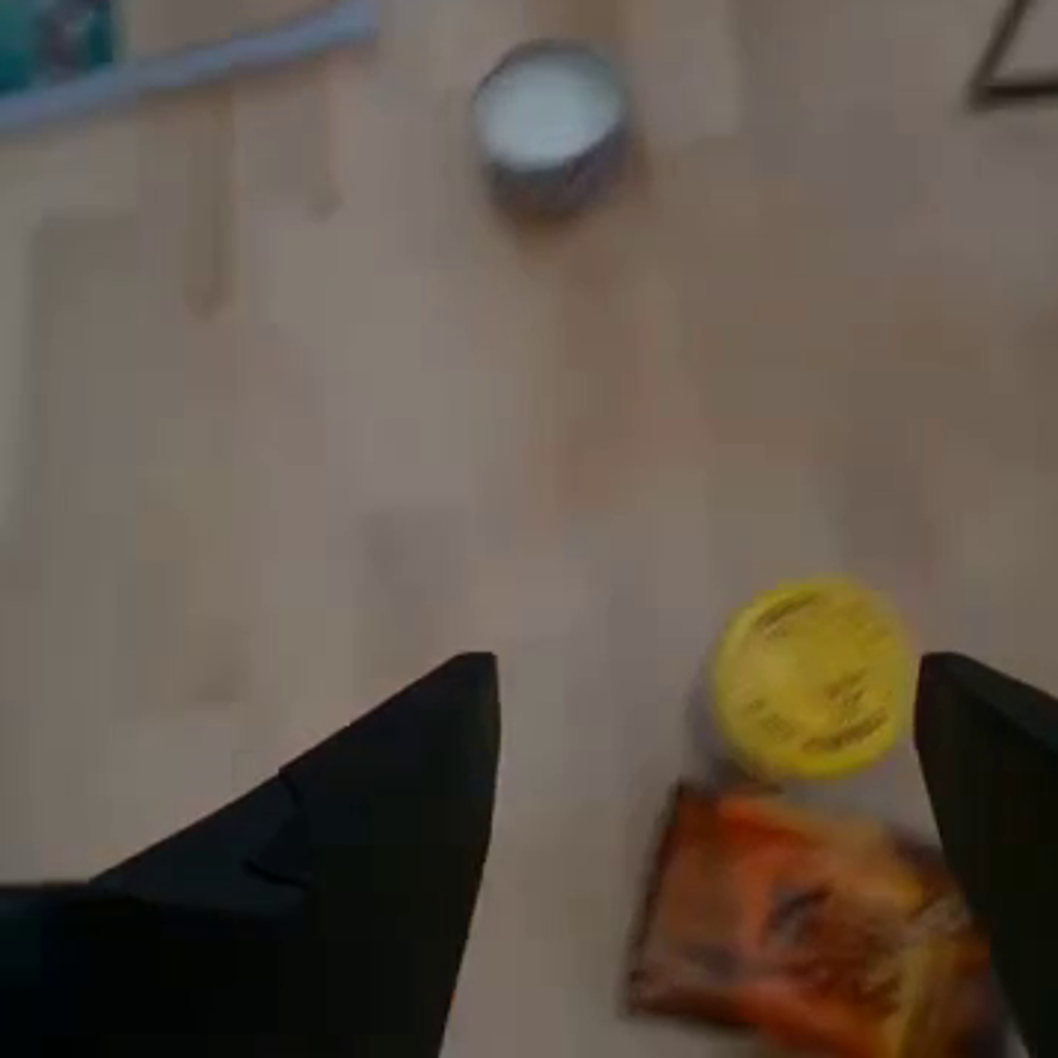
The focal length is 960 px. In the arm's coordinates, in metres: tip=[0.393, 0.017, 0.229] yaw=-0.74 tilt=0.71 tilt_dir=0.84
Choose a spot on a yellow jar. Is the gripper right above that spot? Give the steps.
Yellow jar: pixel (813, 680)
Where the gripper would land: (655, 818)
Offset right in the image ≈ 0.034 m
Offset up in the image ≈ 0.025 m
Image right, in the arm's axes = (cos(yaw), sin(yaw)) = (cos(-0.74), sin(-0.74)) = (0.738, -0.674)
Image up, in the arm's axes = (-sin(yaw), cos(yaw)) = (0.674, 0.738)
Move = offset right × image right + offset up × image up = 0.034 × (0.738, -0.674) + 0.025 × (0.674, 0.738) = (0.042, -0.004) m
Target = tip + move = (0.393, 0.017) + (0.042, -0.004) = (0.435, 0.013) m
Distance to move = √(0.042² + (-0.004)²) = 0.042 m
Lined up (within 0.02 m)? 0.042 ≥ 0.02, so no
